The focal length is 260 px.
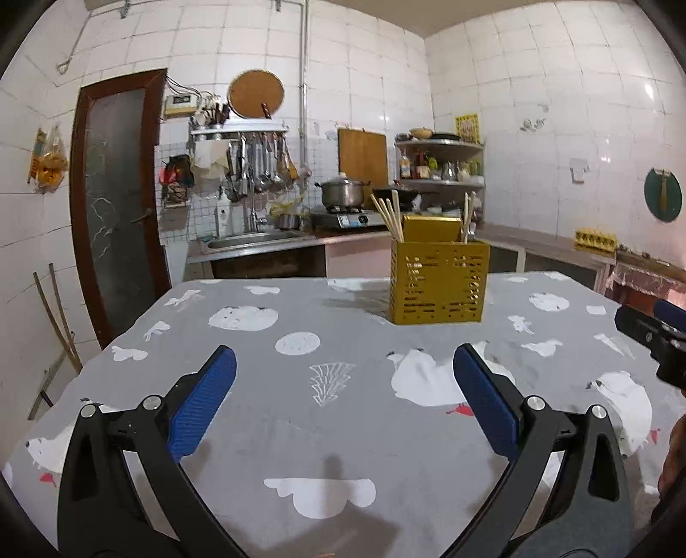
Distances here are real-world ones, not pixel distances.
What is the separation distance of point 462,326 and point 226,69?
1.851 metres

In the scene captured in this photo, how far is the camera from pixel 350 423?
0.216m

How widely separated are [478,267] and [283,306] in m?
0.339

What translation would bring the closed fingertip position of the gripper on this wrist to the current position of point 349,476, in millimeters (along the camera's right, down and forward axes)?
(5, 120, 28)

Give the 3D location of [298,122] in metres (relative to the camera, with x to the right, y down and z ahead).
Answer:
(-0.296, -1.000, 1.541)

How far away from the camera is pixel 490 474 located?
140 millimetres

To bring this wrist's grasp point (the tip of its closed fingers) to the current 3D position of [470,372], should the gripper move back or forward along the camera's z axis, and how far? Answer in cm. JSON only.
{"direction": "back", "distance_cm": 3.8}

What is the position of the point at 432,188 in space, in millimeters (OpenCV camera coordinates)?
(767, -729, 2100)

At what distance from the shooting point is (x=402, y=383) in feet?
0.883

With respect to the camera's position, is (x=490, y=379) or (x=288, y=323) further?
(x=288, y=323)

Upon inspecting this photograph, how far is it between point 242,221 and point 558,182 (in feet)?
7.106

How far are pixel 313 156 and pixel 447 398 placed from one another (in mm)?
1717

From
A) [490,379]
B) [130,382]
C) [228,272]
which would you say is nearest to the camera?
[490,379]

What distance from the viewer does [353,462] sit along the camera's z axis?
172 mm

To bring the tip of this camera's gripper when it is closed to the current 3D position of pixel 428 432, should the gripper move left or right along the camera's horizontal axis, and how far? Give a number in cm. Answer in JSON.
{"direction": "right", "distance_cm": 7.6}

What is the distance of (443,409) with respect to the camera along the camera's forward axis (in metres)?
0.223

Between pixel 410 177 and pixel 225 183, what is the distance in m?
1.404

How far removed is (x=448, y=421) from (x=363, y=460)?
0.089m

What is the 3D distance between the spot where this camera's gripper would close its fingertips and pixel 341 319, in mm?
296

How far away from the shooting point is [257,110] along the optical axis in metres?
1.370

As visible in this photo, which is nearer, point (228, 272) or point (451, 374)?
point (451, 374)

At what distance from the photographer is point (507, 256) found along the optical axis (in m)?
1.316

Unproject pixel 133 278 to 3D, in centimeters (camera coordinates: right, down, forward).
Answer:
(-128.2, 3.0, 124.9)

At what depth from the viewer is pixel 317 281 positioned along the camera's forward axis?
1.919 ft

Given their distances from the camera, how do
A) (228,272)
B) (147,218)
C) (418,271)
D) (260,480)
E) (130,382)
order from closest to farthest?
(260,480) < (130,382) < (418,271) < (228,272) < (147,218)

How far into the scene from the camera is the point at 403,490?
0.142 m

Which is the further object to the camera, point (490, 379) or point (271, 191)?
point (271, 191)
